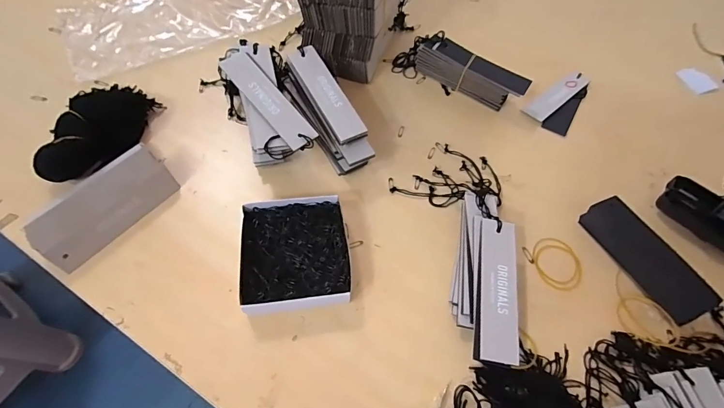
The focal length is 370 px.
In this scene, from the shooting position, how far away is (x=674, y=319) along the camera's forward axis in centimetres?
34.3

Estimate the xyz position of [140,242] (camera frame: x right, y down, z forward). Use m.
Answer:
(-0.220, 0.038, 0.364)

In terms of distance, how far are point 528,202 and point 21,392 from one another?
121.8 cm

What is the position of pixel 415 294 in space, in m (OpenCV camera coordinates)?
(0.051, 0.087, 0.350)

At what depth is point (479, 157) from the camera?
1.445 feet

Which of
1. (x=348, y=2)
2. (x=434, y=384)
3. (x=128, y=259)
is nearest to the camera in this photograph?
(x=434, y=384)

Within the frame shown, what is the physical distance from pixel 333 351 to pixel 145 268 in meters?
0.195

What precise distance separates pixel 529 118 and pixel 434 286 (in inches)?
10.76

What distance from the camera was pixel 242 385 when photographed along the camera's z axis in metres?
0.306

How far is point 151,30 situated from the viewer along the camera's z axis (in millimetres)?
517

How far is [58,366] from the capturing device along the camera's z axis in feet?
3.114

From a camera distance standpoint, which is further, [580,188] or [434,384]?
[580,188]

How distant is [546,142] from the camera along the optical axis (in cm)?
46.0

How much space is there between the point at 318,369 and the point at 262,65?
30.5 centimetres

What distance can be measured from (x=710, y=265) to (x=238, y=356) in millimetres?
478

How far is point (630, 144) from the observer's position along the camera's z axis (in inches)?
18.44

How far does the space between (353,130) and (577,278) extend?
0.886 ft

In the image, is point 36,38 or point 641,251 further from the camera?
point 36,38

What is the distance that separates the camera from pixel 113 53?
494 millimetres

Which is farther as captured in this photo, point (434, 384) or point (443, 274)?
point (443, 274)

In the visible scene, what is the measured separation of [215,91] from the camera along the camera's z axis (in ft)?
1.555

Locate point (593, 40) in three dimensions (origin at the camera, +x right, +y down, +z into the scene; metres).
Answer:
(0.369, -0.261, 0.586)

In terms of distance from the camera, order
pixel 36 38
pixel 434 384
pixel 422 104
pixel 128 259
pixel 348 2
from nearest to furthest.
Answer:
pixel 434 384 < pixel 128 259 < pixel 348 2 < pixel 422 104 < pixel 36 38
